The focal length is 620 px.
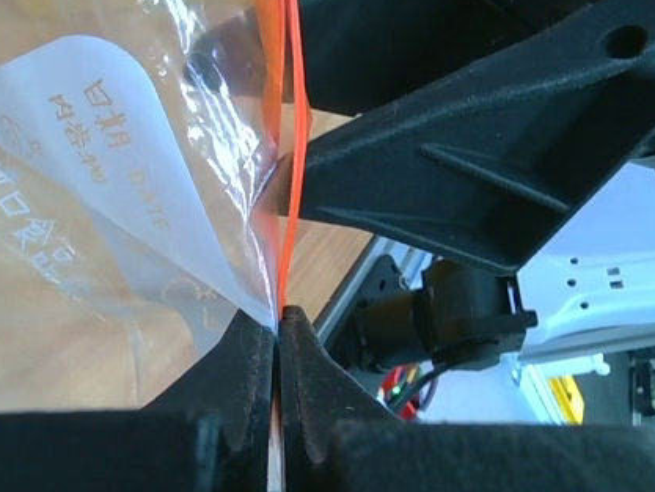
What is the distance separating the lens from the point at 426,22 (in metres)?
0.181

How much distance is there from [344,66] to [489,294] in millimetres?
325

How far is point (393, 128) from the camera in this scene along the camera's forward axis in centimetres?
12.6

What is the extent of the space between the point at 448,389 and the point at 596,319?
0.259 m

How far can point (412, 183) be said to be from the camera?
14.2cm

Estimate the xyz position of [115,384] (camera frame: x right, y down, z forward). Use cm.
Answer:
(-12.2, 7.9, 34.4)

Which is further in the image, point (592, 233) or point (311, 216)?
point (592, 233)

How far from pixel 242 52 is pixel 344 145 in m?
0.042

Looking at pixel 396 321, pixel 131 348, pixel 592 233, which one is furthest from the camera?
pixel 396 321

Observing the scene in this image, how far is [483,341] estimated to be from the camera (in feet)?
1.529

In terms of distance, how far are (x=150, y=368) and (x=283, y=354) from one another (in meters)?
0.283

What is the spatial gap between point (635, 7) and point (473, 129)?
1.58 inches

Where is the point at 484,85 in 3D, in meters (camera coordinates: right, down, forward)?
(0.032, -0.033, 0.130)

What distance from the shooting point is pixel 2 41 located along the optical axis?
33.5cm

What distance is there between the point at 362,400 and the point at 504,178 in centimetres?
8.1

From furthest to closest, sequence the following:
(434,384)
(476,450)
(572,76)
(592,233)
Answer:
1. (434,384)
2. (592,233)
3. (572,76)
4. (476,450)

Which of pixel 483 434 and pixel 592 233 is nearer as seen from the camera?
pixel 483 434

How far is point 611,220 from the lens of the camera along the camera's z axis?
1.545 feet

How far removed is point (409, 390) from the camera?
1.670 ft

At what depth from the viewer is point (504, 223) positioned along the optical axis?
0.551 feet

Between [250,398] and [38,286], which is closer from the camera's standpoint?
[250,398]

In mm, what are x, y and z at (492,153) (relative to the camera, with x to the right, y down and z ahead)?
(39, -22, 147)

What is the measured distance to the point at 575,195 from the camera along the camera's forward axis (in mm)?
156
